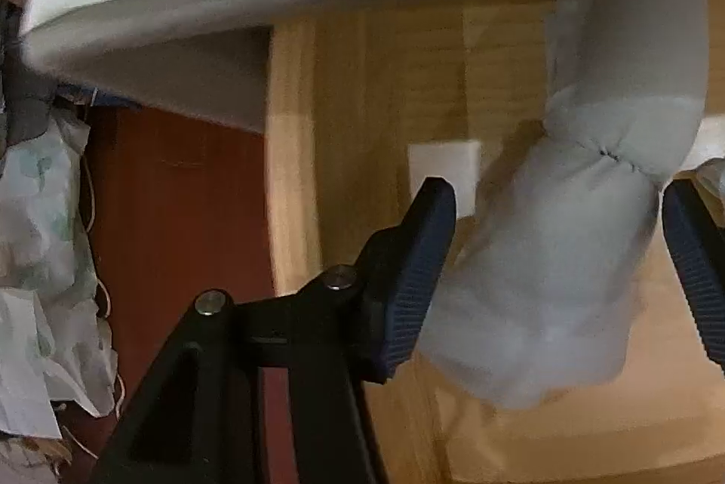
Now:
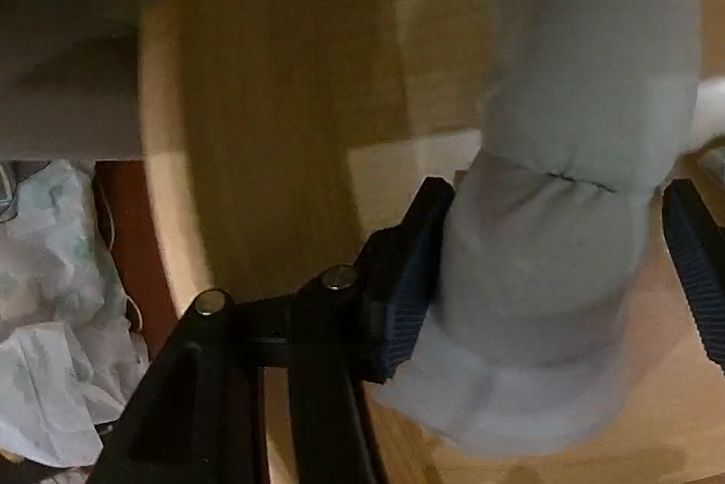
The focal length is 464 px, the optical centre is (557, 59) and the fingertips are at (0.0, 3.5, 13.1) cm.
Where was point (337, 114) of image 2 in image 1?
[401, 114]
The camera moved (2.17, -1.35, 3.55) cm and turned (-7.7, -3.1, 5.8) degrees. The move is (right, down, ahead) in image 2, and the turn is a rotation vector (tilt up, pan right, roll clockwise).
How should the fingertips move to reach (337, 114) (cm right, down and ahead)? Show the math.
Same point in image 1: (401, 114)
Lens distortion: too large to triangulate
Depth ≈ 13.7 cm
Right of the camera ≈ -7.1 cm
Down from the camera ≈ 1.8 cm
From the fingertips = (right, down, depth) − fingertips = (-7.1, 1.8, 13.7) − (0.0, 3.5, 13.1) = (-7.1, -1.7, 0.6) cm
Between the fingers? no
